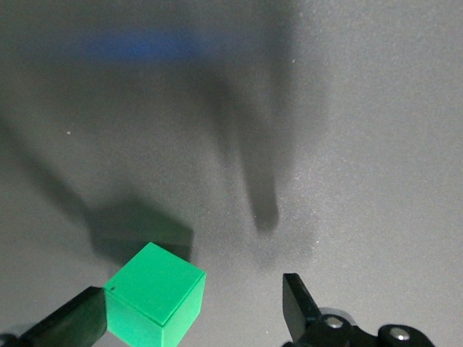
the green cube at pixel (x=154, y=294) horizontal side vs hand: Left.
